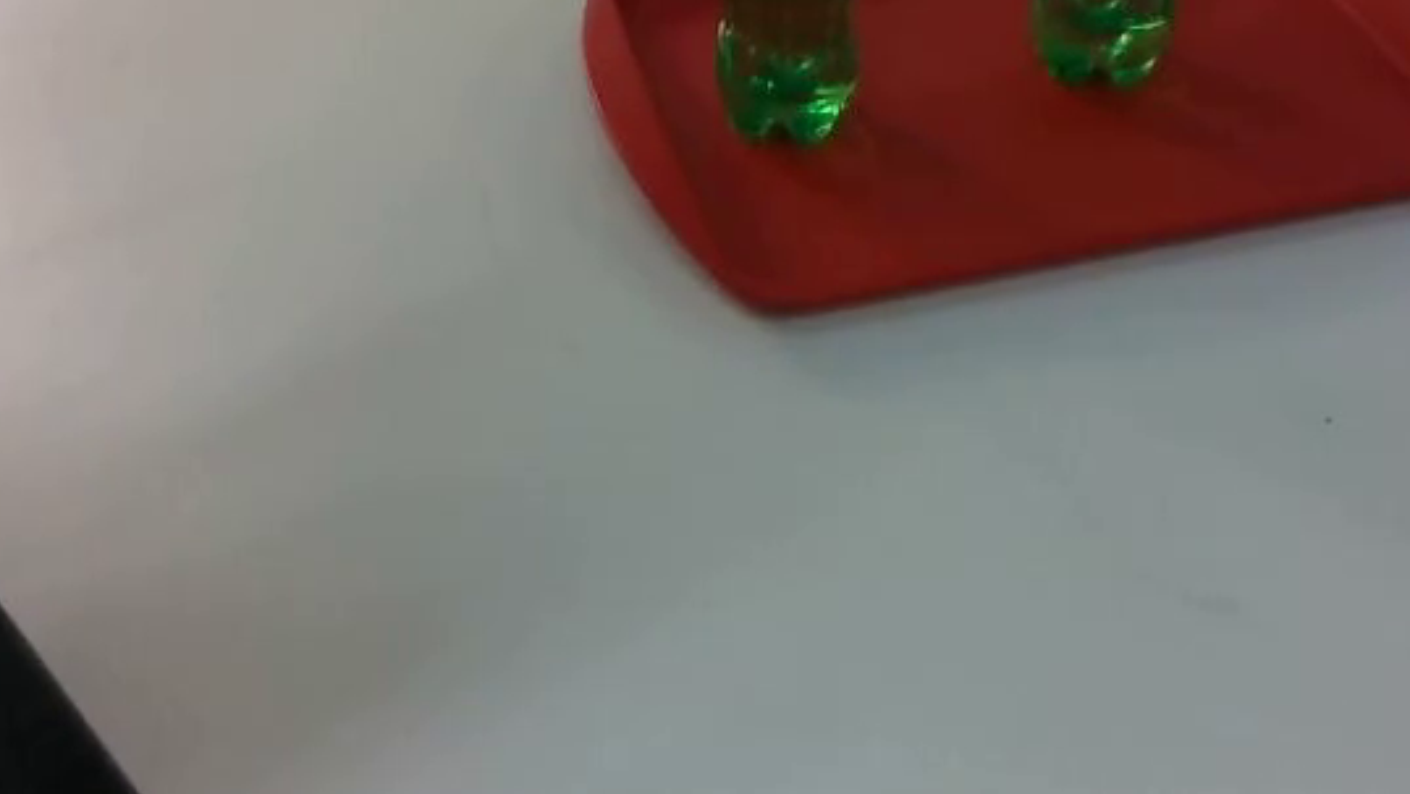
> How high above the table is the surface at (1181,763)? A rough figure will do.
Around 0 mm.
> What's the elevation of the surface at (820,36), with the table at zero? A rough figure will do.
Around 49 mm.
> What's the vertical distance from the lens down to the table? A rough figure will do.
Around 386 mm.
